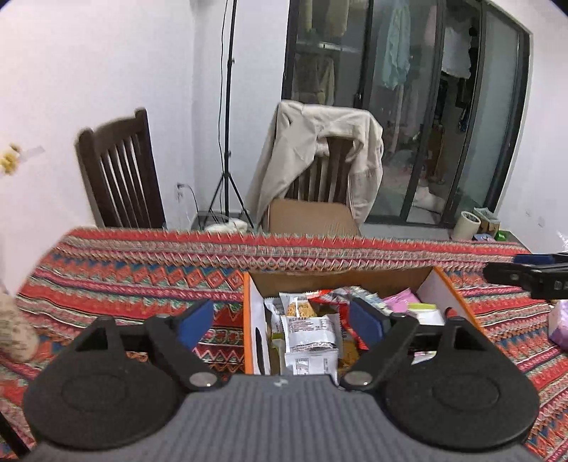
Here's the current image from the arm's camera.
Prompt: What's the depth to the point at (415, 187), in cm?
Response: 202.5 centimeters

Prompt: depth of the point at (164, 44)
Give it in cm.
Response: 90.7 centimeters

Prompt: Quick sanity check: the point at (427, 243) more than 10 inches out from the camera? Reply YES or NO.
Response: YES

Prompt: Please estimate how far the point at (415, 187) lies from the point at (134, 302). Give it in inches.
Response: 87.2 inches

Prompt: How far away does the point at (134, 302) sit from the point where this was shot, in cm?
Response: 37.4 centimeters

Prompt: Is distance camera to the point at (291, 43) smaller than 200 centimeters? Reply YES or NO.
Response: YES

